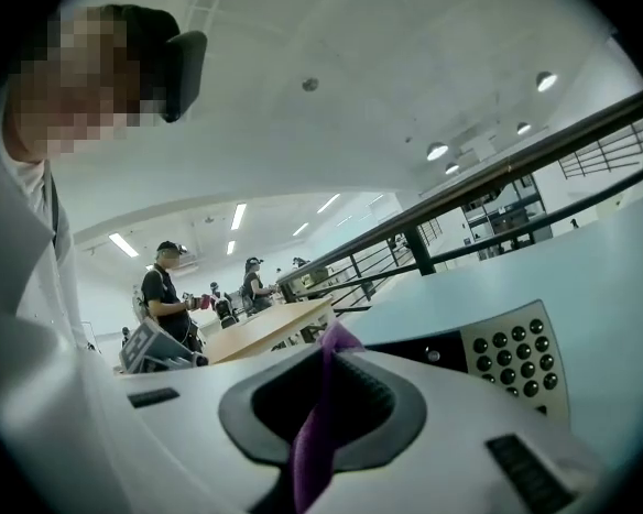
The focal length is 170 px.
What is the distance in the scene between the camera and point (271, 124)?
7.248 ft

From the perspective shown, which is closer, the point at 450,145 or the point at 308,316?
the point at 308,316

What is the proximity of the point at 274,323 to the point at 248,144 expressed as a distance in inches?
91.69

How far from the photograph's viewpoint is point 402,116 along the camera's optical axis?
8.658 ft

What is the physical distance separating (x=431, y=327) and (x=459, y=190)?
0.48 meters

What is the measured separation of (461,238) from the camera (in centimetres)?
518.0

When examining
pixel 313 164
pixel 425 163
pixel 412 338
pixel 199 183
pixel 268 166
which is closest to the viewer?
pixel 412 338

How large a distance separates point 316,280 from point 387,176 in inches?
126.82

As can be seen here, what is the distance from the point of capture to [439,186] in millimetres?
5122

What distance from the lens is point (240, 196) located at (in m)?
1.94

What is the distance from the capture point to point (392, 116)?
103.29 inches

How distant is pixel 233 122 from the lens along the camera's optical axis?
187.6 centimetres

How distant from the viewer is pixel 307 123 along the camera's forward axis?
8.231ft

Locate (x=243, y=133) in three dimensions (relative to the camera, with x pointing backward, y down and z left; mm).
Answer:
(-1945, -1759, 1112)

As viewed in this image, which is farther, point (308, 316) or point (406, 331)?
point (308, 316)

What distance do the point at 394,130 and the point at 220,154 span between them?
350.6cm

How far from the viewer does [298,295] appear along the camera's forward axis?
5.714 feet

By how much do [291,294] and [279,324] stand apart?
0.90 metres

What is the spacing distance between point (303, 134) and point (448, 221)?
5.99 metres

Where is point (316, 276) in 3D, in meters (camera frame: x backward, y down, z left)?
(-2.395, 0.287, 0.072)

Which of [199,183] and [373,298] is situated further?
[373,298]

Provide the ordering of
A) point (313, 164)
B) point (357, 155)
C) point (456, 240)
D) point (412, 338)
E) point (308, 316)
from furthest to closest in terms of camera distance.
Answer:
1. point (456, 240)
2. point (357, 155)
3. point (313, 164)
4. point (308, 316)
5. point (412, 338)

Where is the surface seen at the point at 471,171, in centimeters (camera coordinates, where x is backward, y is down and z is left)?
(-407.0, -294.9, -505.4)
